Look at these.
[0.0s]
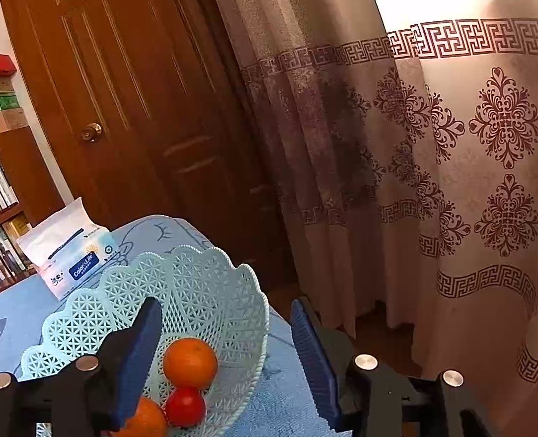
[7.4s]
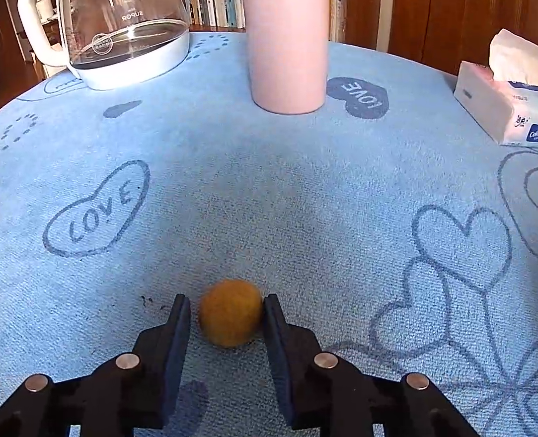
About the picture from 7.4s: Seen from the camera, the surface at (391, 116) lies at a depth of 23.6 cm.
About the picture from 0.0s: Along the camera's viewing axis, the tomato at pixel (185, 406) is 16.0 cm out.
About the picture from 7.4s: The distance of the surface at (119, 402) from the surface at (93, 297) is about 9.0 cm.
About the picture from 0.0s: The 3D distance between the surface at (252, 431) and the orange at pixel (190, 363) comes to 6.1 cm.
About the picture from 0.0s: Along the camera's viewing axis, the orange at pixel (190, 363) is 18.0 cm out.
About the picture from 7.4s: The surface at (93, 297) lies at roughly 13.0 cm from the camera.
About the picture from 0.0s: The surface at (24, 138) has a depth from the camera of 83.3 cm.
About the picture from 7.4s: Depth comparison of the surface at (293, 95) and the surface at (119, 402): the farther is the surface at (293, 95).
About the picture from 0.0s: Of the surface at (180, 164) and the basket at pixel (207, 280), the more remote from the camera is the surface at (180, 164).
